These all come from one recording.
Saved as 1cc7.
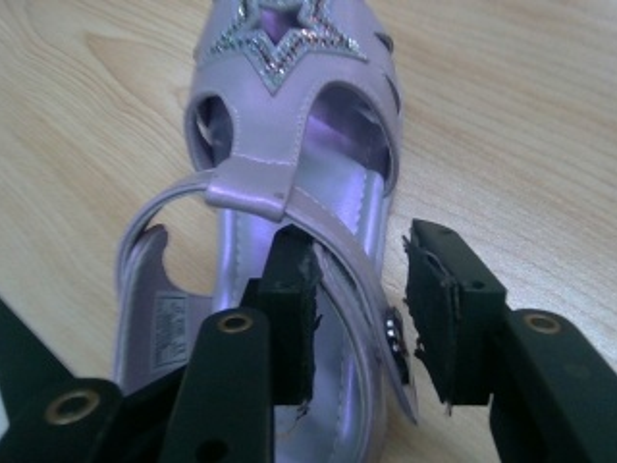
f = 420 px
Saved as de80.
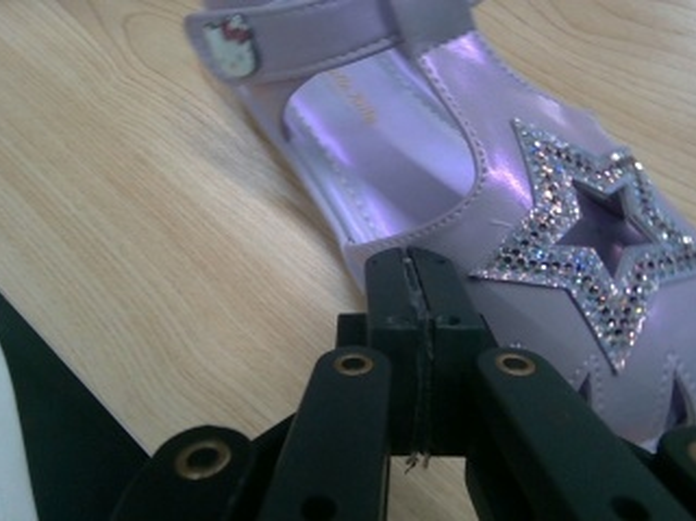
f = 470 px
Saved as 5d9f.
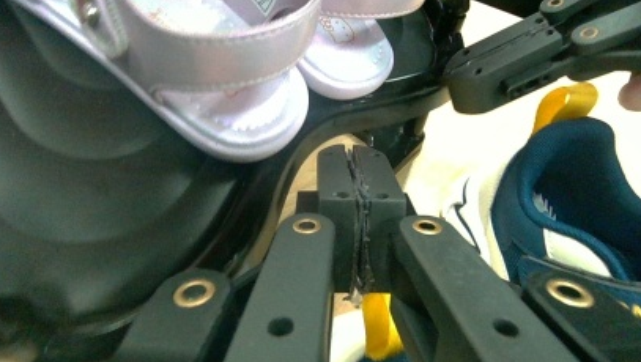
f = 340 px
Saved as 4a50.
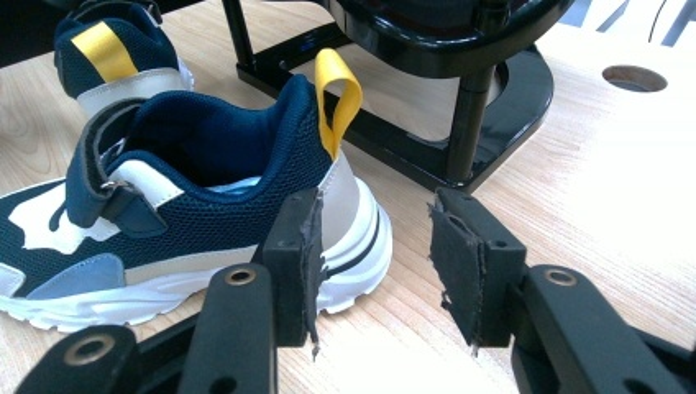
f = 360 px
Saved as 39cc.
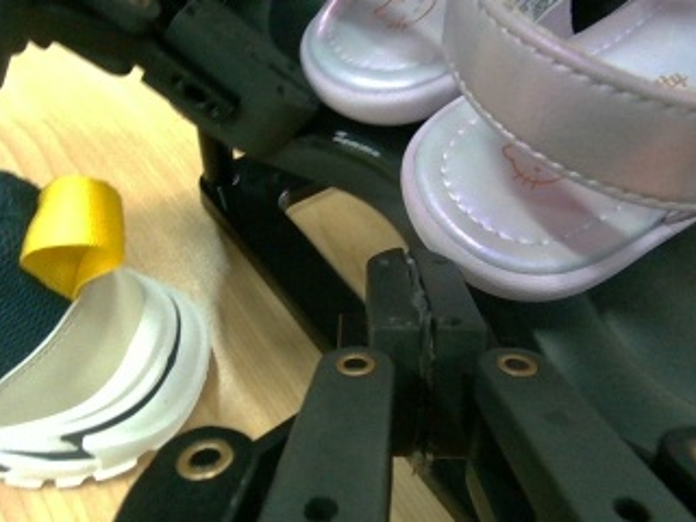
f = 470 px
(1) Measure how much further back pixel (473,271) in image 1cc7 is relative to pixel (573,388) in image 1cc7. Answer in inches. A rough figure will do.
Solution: 1 in
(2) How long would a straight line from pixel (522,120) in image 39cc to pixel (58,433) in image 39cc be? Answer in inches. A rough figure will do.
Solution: 7 in
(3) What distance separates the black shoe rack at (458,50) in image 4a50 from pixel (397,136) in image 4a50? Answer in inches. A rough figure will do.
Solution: 4 in
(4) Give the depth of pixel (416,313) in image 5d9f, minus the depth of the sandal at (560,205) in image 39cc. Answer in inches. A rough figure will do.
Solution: -1 in
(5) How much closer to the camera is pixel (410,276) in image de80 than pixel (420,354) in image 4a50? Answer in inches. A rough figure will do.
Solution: 3 in
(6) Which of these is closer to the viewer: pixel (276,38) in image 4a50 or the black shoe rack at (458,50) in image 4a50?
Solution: the black shoe rack at (458,50) in image 4a50
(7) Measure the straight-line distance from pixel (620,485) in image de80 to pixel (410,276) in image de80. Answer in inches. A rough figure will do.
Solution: 2 in
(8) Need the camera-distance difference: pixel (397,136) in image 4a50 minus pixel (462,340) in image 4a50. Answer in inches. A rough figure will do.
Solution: 4 in
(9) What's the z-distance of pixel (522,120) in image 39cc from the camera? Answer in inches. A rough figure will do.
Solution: 3 in
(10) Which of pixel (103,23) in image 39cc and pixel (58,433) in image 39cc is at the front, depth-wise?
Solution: pixel (103,23) in image 39cc
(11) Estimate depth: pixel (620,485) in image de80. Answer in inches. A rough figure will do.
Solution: 2 in
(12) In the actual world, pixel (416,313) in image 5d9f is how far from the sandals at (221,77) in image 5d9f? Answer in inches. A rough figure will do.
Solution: 4 in
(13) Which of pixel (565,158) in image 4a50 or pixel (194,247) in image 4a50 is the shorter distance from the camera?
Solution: pixel (194,247) in image 4a50
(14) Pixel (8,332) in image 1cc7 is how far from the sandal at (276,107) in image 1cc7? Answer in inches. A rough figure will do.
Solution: 5 in
